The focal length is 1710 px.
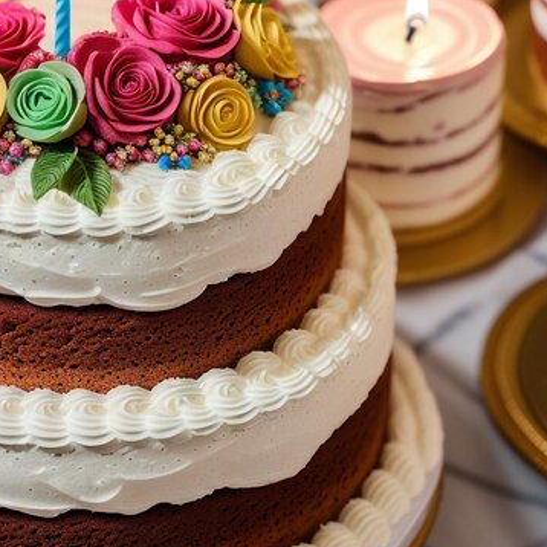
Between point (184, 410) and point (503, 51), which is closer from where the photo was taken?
point (184, 410)

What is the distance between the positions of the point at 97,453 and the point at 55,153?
11.5 inches

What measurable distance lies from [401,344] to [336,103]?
516 millimetres

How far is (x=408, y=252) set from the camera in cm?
250

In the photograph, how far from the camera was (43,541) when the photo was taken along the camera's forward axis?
5.63 feet

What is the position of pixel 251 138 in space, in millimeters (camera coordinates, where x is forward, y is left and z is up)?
(1705, 22, 135)

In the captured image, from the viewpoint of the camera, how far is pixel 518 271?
250 cm

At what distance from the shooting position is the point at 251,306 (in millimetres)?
1718

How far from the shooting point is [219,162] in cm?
166

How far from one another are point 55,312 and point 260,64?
0.34 metres

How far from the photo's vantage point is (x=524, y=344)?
2332 millimetres

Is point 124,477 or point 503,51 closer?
point 124,477

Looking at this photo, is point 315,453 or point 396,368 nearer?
point 315,453

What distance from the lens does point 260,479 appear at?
175cm

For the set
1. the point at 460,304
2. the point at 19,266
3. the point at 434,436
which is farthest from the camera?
the point at 460,304

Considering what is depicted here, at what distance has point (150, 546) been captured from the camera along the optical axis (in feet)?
5.69

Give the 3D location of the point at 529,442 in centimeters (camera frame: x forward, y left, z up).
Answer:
(217, -32, -21)

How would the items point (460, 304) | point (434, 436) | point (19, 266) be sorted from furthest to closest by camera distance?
point (460, 304) → point (434, 436) → point (19, 266)

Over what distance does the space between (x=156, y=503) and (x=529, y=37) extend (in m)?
1.41

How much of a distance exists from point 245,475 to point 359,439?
8.2 inches

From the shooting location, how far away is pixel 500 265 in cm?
251

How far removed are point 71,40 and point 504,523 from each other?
837 millimetres

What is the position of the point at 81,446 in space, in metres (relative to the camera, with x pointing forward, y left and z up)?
(1.64, 0.18, -0.17)
